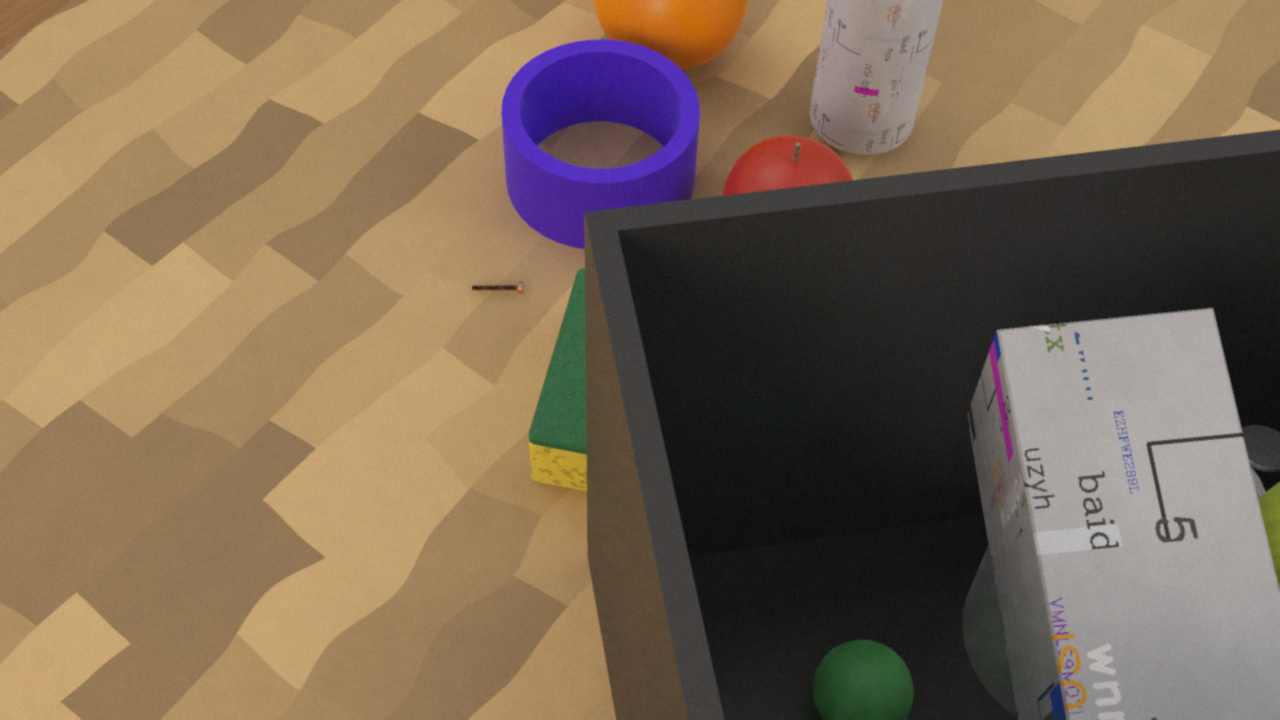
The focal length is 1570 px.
Relative to the camera, the bolt near [501, 287] is deeper than the surface at [809, 186] by 248 mm.
From the viewpoint of this photo, the surface at [550, 55] is 756 mm away.
In this image, the depth of the surface at [815, 508] is roughly 635 mm.
The surface at [795, 174] sits 703 mm from the camera.
Seen from the camera, the surface at [731, 659] lies at a depth of 625 mm.
The camera is separated from the surface at [590, 74] by 770 mm.
Seen from the camera, the surface at [1007, 625] lies at a depth of 514 mm.
